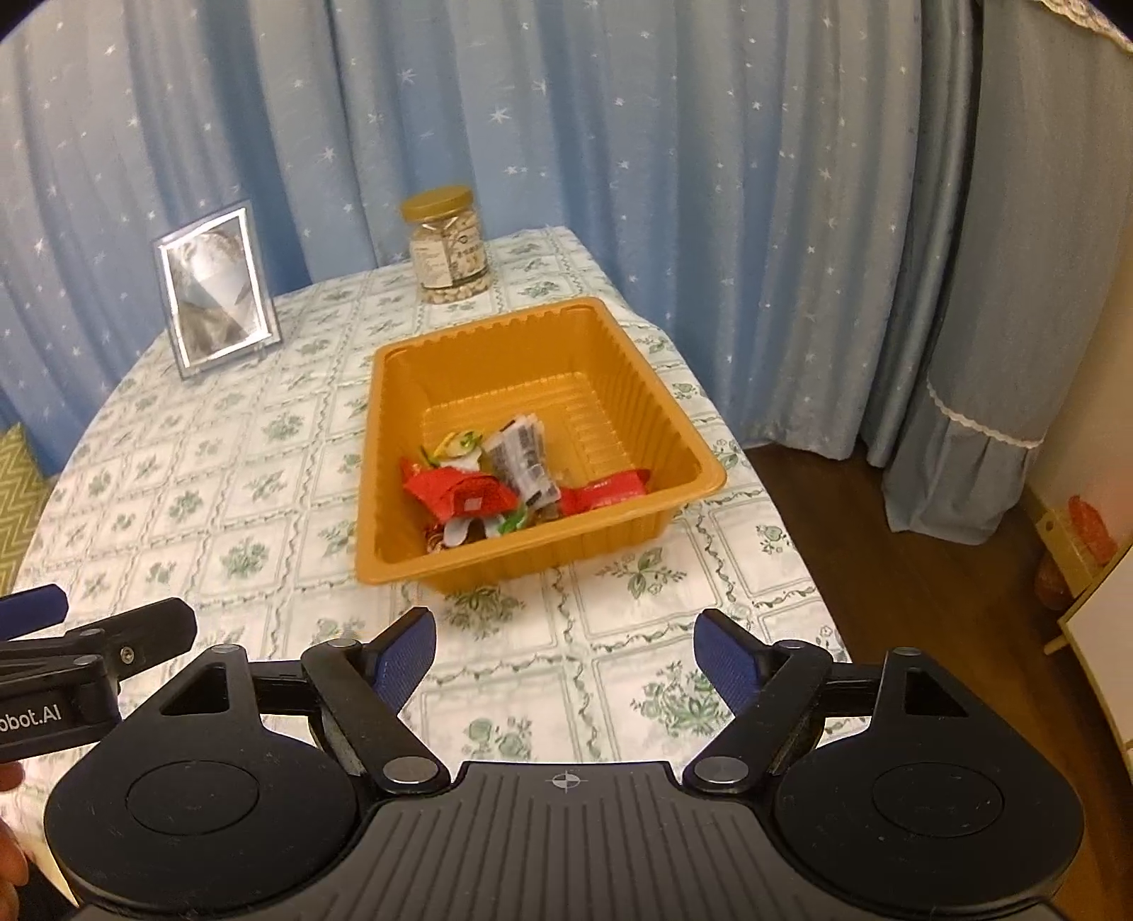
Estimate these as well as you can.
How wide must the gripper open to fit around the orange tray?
~0.213 m
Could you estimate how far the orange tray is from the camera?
~0.490 m
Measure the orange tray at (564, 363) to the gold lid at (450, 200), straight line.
~0.286 m
